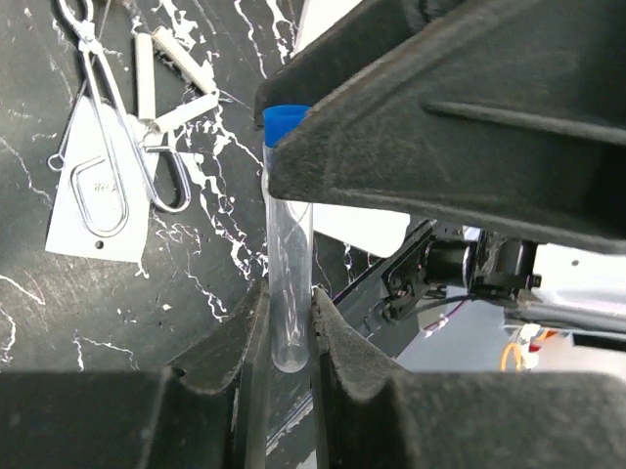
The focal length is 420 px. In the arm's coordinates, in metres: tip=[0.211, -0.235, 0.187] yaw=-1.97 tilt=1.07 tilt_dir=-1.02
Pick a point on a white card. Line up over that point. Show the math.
White card: pixel (71, 241)
Spot straight below the gripper: (95, 250)
Error right in the image ≈ -0.013 m
Error up in the image ≈ 0.006 m
Image right, in the arm's axes = (cos(yaw), sin(yaw)) = (cos(-1.97), sin(-1.97)) = (-0.389, -0.921)
Image up, in the arm's axes = (-sin(yaw), cos(yaw)) = (0.921, -0.389)
Move = error right * image right + error up * image up = -0.013 * (-0.389, -0.921) + 0.006 * (0.921, -0.389) = (0.011, 0.010) m
New position = tip + move = (0.211, -0.235) + (0.011, 0.010) = (0.222, -0.225) m
Length of the move = sqrt(0.011^2 + 0.010^2) = 0.015 m
Lined up before the move (within 0.02 m)? 0.015 < 0.02, so yes
